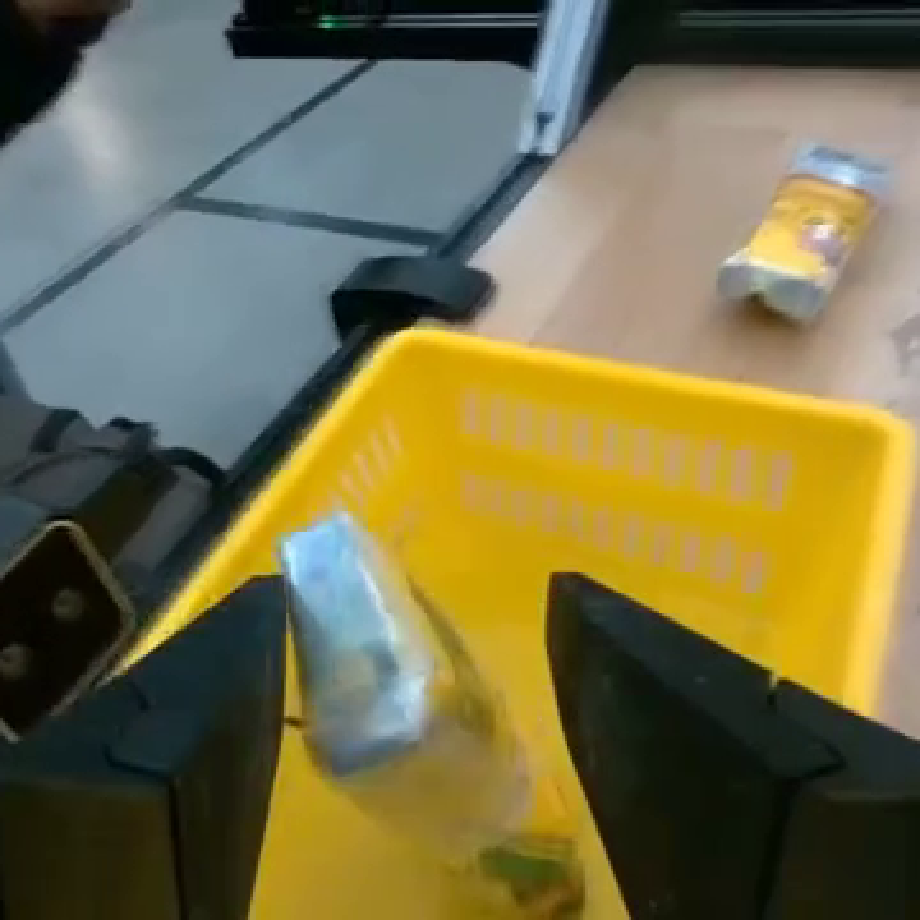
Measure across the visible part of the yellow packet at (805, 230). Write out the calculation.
Physical size: about 2.9 cm
Edges: (770, 211), (848, 255)
Apparent size = sqrt((848 - 770)^2 + (255 - 211)^2) = 90 px
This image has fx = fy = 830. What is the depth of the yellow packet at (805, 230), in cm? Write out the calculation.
Depth = focal length * physical size / apparent size = 830 * 2.9 / 90 = 26.7 cm
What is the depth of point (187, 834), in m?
0.06
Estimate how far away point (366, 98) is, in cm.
219.5
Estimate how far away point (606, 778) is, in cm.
8.7
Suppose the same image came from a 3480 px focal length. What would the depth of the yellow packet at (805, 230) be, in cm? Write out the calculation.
Depth = focal length * physical size / apparent size = 3480 * 2.9 / 90 = 112.1 cm
